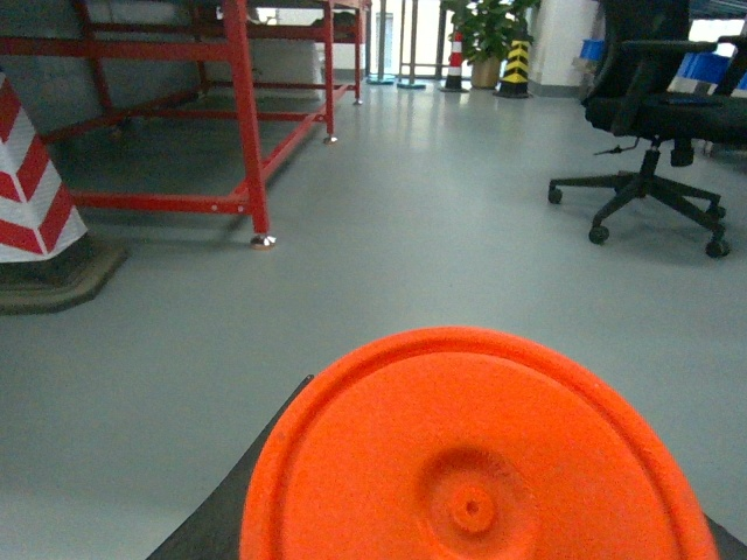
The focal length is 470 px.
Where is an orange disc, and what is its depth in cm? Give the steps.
Location: (473, 455)
Edges: (265, 443), (662, 443)
Span in pixels = 662 − 265 = 397 px
Actual span ≈ 6.1 cm
Distance from the camera = focal length × actual span / span in pixels = 470 × 6.1 / 397 = 7.2 cm
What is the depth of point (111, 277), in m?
1.285
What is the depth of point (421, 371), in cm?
7.5
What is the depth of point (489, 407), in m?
0.075
